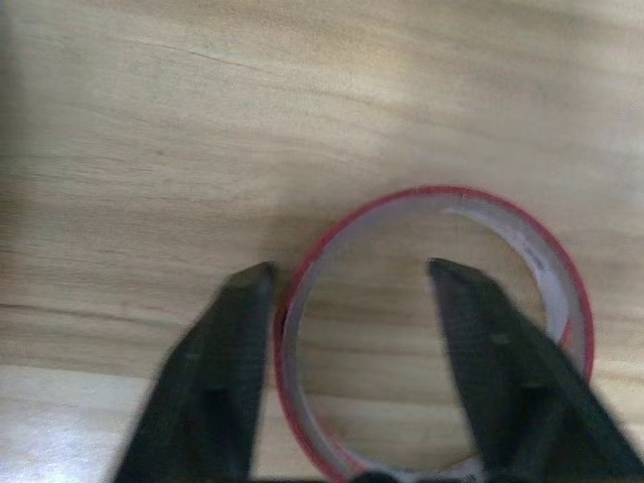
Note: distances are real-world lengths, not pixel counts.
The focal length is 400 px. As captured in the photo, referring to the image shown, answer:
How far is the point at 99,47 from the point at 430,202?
100 millimetres

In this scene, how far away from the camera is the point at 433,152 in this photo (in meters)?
0.12

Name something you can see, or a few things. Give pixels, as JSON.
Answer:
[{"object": "red tape", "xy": [433, 331]}]

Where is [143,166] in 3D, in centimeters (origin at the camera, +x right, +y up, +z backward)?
(-4.8, 2.1, -10.8)

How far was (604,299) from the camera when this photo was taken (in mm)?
122

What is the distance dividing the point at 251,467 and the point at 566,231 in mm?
111

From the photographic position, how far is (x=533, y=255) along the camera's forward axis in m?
0.12

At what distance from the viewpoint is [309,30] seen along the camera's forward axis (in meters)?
0.11

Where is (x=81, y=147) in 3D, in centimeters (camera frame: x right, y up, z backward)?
(-6.4, 2.6, -10.6)

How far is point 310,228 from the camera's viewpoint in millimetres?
112

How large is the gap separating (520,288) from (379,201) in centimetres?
5.2

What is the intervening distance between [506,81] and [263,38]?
7.4cm

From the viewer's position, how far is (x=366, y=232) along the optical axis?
0.370ft

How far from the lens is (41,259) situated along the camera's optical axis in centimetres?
10.5

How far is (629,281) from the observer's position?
0.402ft
